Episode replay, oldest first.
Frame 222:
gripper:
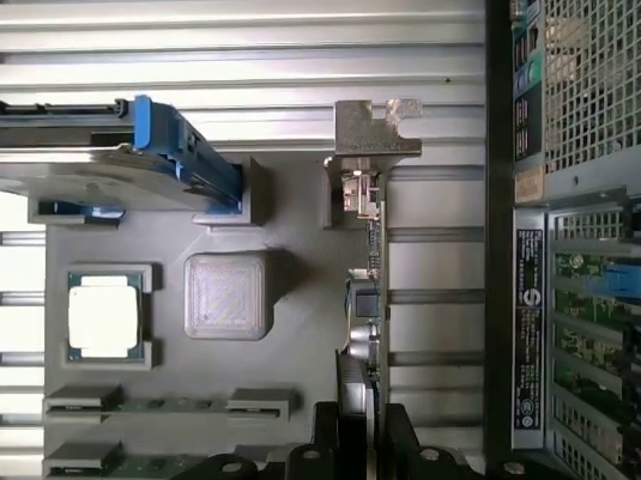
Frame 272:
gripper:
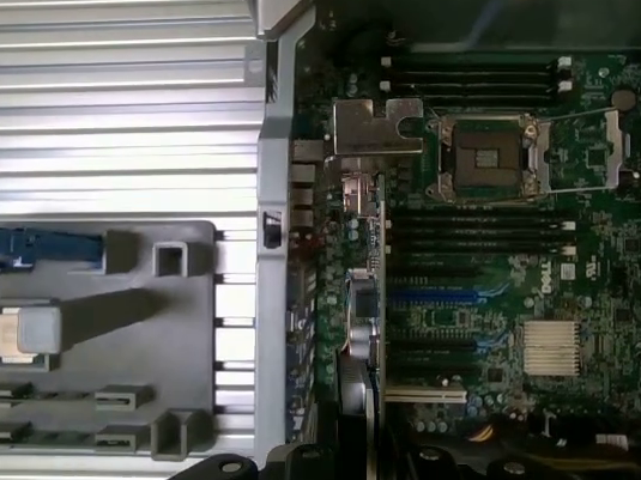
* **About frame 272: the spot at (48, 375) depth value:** 0.43 metres
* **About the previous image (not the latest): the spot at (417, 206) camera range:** 0.30 metres
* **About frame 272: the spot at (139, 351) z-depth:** 0.43 metres
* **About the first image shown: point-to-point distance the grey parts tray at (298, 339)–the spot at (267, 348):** 0.02 metres
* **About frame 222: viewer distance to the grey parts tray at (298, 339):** 0.29 metres
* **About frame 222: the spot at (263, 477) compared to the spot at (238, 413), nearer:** The spot at (263, 477)
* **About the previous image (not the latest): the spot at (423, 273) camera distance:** 0.30 metres
